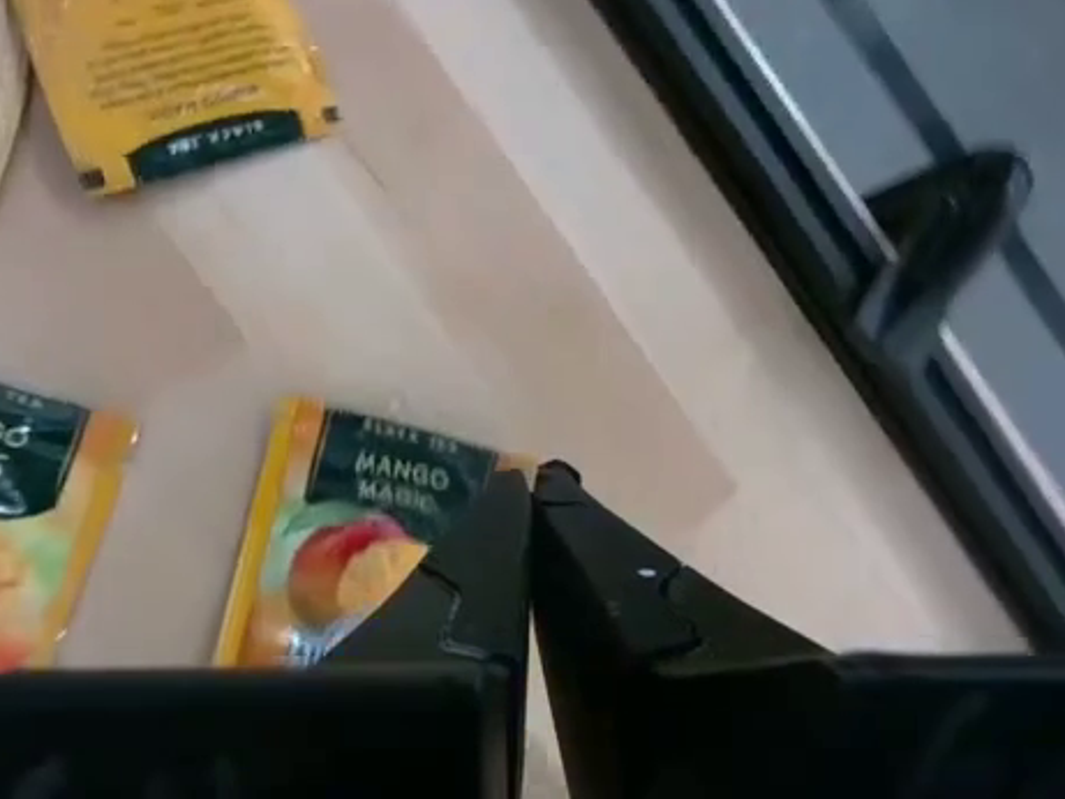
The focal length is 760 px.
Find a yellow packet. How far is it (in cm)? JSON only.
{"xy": [174, 51], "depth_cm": 18.7}
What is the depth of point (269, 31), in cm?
19.4
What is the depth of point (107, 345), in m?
0.18
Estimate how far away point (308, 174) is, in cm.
20.1
